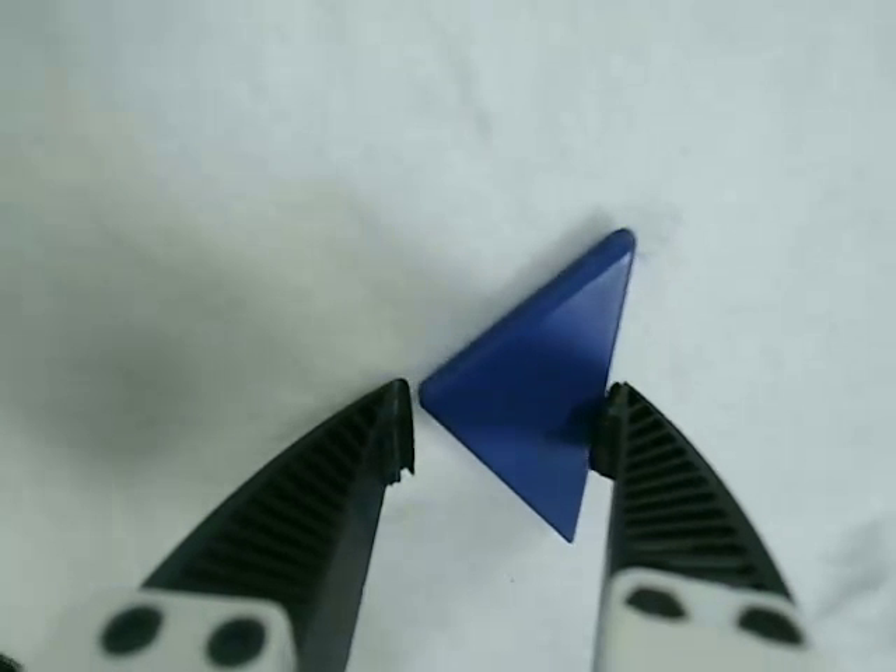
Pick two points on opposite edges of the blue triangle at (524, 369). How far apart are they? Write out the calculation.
True size ≈ 3.4 cm
Edges: (455, 355), (605, 387)
Apparent size = √((605 − 455)² + (387 − 355)²) = 153 px
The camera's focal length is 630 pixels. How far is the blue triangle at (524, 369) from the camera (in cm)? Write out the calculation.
Distance from the camera = focal length × true size ÷ apparent size = 630 × 3.4 ÷ 153 = 14.0 cm
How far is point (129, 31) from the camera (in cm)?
11.0
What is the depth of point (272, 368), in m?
0.14
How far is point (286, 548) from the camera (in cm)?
9.2
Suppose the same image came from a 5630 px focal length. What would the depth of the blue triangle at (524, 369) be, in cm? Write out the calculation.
Distance from the camera = focal length × true size ÷ apparent size = 5630 × 3.4 ÷ 153 = 125.1 cm
